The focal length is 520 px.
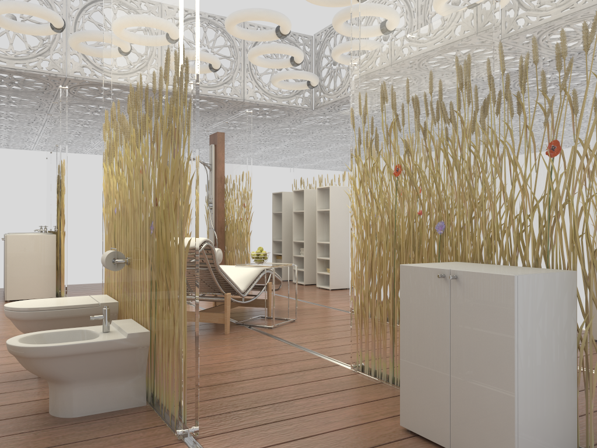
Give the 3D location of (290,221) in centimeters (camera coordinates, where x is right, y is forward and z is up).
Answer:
(-14, 856, 3)

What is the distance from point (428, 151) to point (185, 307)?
143cm

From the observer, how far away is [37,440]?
216 cm

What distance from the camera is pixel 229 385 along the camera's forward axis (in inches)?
115

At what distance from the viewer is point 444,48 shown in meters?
2.55

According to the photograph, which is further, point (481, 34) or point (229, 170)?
point (229, 170)

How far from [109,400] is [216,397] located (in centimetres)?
53

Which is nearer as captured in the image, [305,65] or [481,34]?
[481,34]

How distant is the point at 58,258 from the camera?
6310 mm

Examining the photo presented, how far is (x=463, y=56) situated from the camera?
8.03ft

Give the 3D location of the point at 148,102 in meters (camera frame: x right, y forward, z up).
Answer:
(-0.75, 2.60, 0.61)

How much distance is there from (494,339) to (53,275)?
589 cm

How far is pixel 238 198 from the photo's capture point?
780 cm

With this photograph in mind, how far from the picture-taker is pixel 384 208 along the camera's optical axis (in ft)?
9.66

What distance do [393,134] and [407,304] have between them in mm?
1061

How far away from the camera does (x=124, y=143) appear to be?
121 inches

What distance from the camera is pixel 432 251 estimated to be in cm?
262

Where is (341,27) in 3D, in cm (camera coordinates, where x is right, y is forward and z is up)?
(46, 550, 209)

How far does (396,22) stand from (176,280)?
1847 millimetres

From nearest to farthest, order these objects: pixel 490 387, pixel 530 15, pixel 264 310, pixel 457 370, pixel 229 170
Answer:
pixel 490 387, pixel 457 370, pixel 530 15, pixel 264 310, pixel 229 170

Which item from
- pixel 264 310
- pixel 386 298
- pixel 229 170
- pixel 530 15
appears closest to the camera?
pixel 530 15

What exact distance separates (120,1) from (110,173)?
1.08 meters

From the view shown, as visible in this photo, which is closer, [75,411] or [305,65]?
[75,411]
